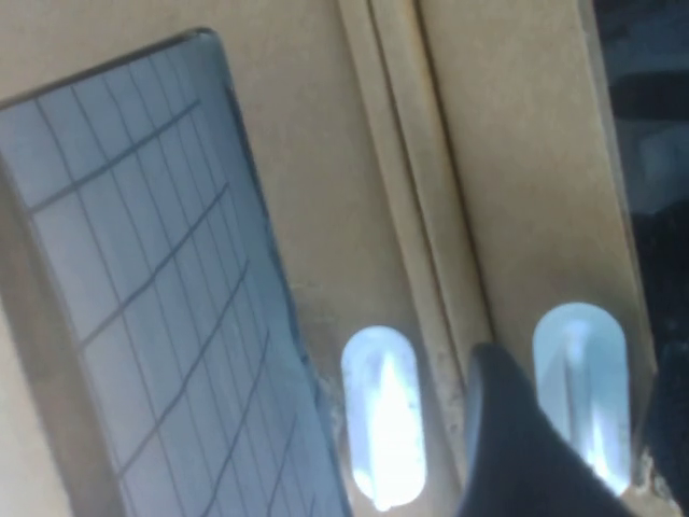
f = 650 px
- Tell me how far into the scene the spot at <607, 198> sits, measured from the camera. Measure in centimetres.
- The estimated depth of the spot at <607, 198> from the camera is 11.7 centimeters.
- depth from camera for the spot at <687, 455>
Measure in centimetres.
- The spot at <687, 455> lies at roughly 10.6 centimeters from the camera.
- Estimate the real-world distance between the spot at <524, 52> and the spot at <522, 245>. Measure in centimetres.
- The 3D distance between the spot at <524, 52> and the spot at <522, 245> comes to 3.5 centimeters.
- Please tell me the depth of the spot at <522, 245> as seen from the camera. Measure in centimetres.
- From where the picture was taken, the spot at <522, 245> is about 12.4 centimeters away.
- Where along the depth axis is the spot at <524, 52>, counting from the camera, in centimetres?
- As far as I can tell, the spot at <524, 52> is 11.6 centimeters from the camera.
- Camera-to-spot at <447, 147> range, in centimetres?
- Seen from the camera, the spot at <447, 147> lies at a depth of 12.5 centimeters.
